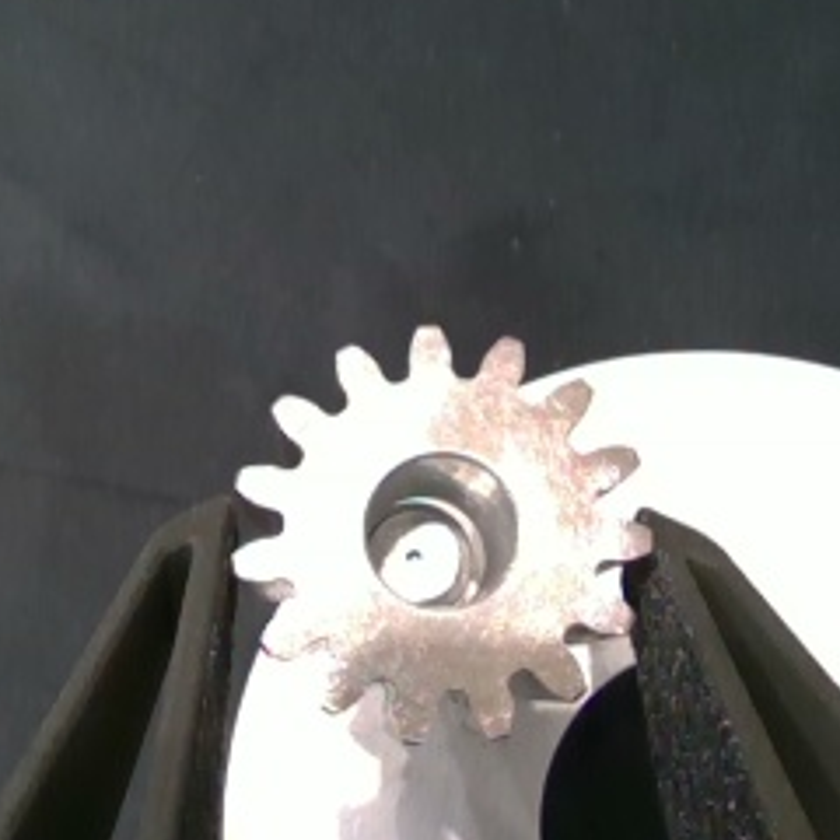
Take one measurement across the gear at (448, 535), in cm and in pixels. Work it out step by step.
Real size ≈ 3.6 cm
Edge pixels: (271, 535), (645, 535)
Size in pixels = 645 − 271 = 374 px
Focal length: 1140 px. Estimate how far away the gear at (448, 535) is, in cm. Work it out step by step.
Depth = focal length × real size ÷ size in pixels = 1140 × 3.6 ÷ 374 = 11.0 cm
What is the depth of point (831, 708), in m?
0.092
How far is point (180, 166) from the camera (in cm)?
18.6
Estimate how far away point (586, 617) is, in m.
0.108
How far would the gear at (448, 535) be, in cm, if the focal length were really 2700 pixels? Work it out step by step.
Depth = focal length × real size ÷ size in pixels = 2700 × 3.6 ÷ 374 = 26.0 cm
